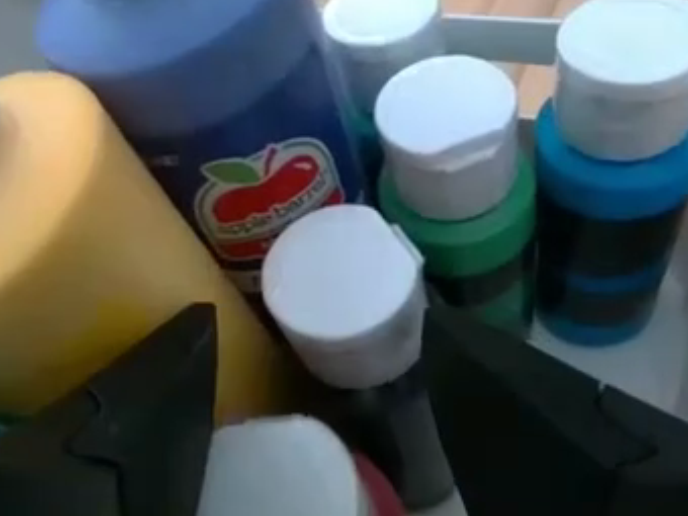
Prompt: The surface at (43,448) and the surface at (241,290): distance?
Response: about 8.4 cm

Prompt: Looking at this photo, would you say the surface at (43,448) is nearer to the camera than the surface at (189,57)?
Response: yep

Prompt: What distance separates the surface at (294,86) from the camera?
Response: about 11.3 cm

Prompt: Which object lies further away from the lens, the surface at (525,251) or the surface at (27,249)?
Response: the surface at (525,251)

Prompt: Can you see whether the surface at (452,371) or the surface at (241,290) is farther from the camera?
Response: the surface at (241,290)

